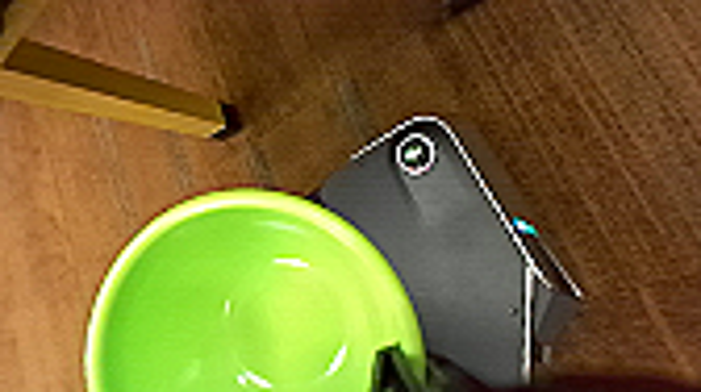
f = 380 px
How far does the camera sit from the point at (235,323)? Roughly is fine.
Approx. 16 centimetres
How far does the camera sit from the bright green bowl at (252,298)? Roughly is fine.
Approx. 16 centimetres
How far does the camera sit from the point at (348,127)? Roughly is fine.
Approx. 90 centimetres
